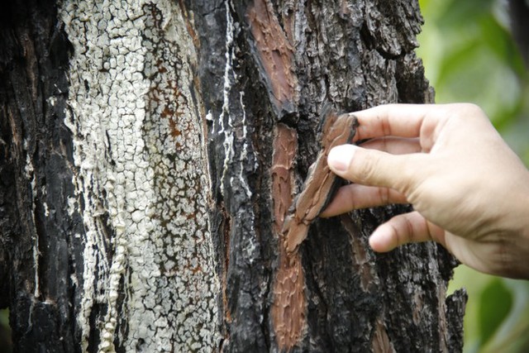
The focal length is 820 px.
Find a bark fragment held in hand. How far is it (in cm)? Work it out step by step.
Pixel: (317, 179)
Endpoints: (289, 252), (344, 115)
Size in the image = √((344 − 289)² + (252 − 115)²) = 148 px
True size ≈ 10.0 cm
Distance = focal length × true size ÷ size in the image = 820 × 10.0 ÷ 148 = 55.4 cm
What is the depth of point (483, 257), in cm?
55.9
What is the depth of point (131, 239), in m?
0.586
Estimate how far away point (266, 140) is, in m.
0.561
